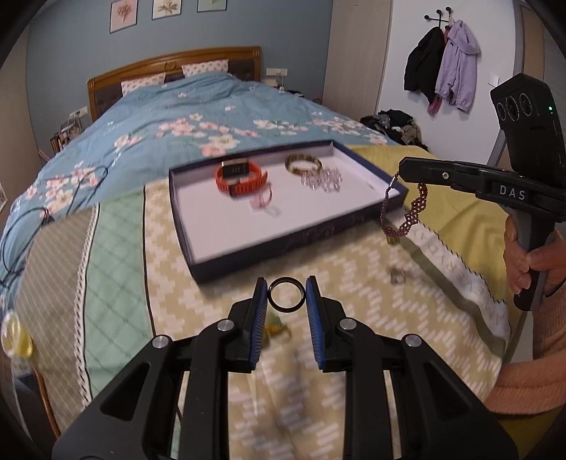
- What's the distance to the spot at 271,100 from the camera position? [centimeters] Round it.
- Depth: 117 centimeters.
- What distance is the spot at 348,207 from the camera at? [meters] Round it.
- The camera is 0.28 meters from the spot at 348,207.
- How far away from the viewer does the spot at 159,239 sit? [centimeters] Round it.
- Around 22 centimeters.
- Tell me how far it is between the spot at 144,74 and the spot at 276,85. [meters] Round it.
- Best guess: 1.42 meters.
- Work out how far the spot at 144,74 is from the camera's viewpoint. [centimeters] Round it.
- Roughly 130 centimeters from the viewpoint.
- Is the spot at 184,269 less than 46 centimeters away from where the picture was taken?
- yes
